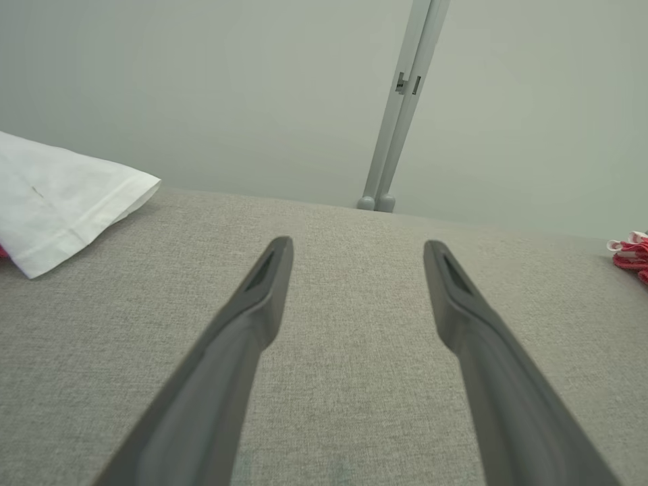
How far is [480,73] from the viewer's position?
60.3 cm

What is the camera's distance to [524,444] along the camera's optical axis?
5.1cm

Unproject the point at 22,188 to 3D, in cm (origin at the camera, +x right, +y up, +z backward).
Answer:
(-19.0, 3.4, -21.4)

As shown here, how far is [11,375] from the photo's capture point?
16.6cm

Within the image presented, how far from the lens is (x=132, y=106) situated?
0.556 meters

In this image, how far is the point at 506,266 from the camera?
331 mm

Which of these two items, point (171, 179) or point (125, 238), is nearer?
point (125, 238)

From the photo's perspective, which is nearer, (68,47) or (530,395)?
(530,395)

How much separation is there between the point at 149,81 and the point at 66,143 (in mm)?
188

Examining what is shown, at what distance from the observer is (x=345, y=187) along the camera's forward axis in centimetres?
69.5

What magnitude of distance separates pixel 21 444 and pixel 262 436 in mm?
102

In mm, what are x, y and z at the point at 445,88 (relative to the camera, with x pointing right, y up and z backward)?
(237, 302, -612)

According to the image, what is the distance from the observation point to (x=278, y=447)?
15.9 cm

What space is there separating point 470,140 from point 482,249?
0.417 meters

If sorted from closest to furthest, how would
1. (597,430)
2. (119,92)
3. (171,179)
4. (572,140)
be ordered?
(597,430), (119,92), (171,179), (572,140)

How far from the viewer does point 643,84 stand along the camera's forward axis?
65.1 centimetres

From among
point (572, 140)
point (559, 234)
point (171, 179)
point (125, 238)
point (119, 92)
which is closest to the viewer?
point (125, 238)

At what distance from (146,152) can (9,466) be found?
1.846ft

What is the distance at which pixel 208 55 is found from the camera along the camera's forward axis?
0.527 m

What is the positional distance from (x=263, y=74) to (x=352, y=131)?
0.612 feet

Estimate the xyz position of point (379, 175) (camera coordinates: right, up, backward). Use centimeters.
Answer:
(12.0, 14.5, -69.4)

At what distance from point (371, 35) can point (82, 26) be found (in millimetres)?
442
